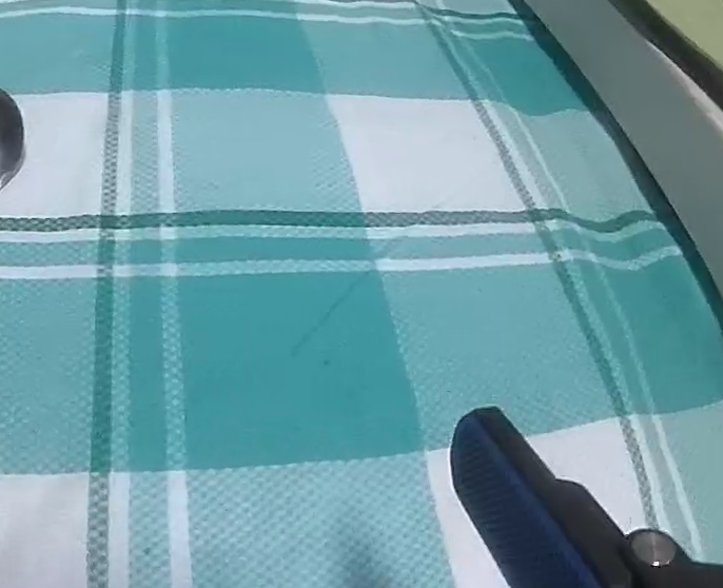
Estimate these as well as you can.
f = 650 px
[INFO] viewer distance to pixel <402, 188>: 265 millimetres
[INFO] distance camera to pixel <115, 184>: 230 millimetres
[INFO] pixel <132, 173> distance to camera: 235 millimetres
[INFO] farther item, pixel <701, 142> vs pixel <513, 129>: pixel <513, 129>
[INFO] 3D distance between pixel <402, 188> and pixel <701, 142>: 143 millimetres
